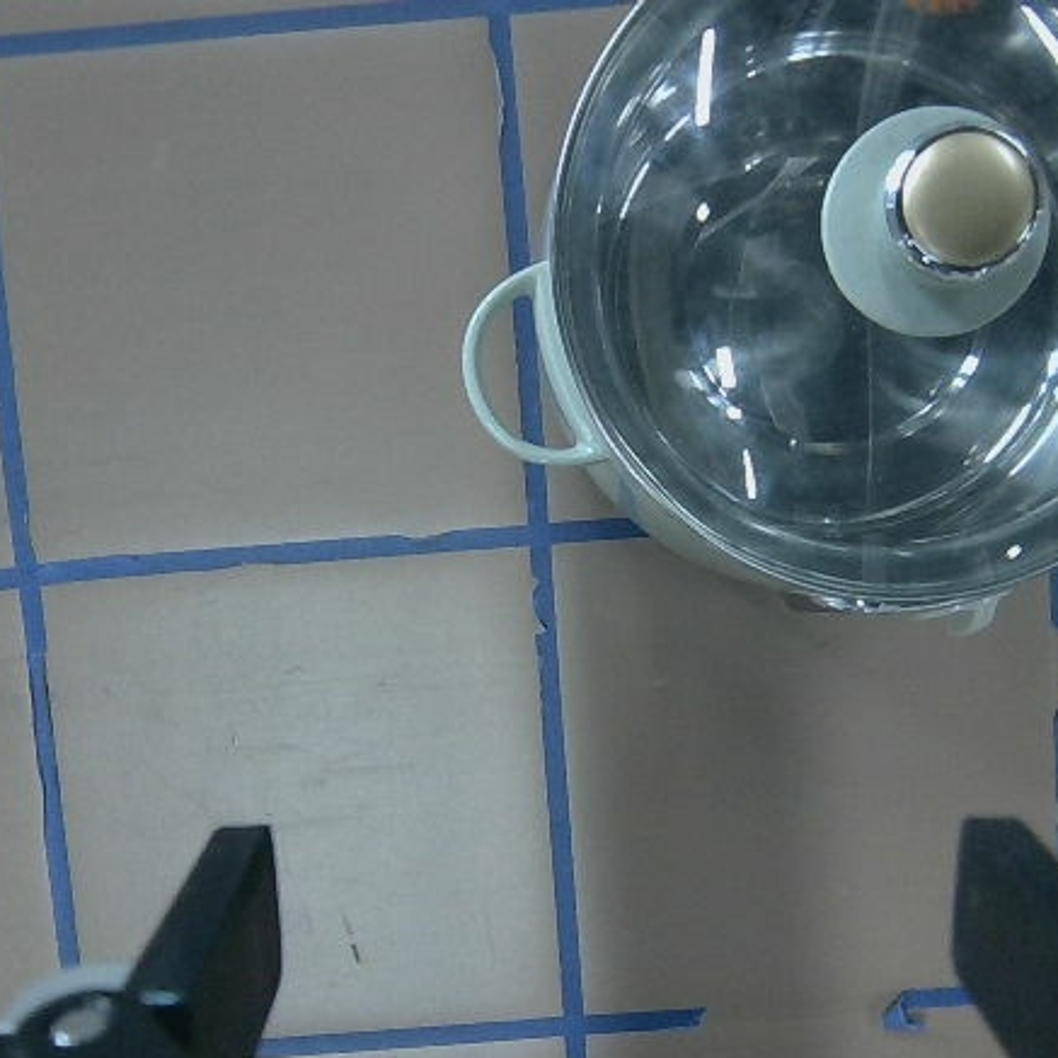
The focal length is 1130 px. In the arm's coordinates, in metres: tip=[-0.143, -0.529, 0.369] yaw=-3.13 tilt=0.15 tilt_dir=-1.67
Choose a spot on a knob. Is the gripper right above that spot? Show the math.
Knob: pixel (959, 199)
Spot straight below the gripper: (564, 614)
Offset right in the image ≈ 0.108 m
Offset up in the image ≈ 0.132 m
Image right, in the arm's axes = (cos(yaw), sin(yaw)) = (cos(-3.13), sin(-3.13)) = (-1.000, -0.012)
Image up, in the arm's axes = (-sin(yaw), cos(yaw)) = (0.012, -1.000)
Move = offset right × image right + offset up × image up = 0.108 × (-1.000, -0.012) + 0.132 × (0.012, -1.000) = (-0.106, -0.133) m
Goal = tip + move = (-0.143, -0.529) + (-0.106, -0.133) = (-0.249, -0.662) m
Distance to move = √((-0.106)² + (-0.133)²) = 0.170 m
Lined up (within 0.02 m)? 0.170 ≥ 0.02, so no
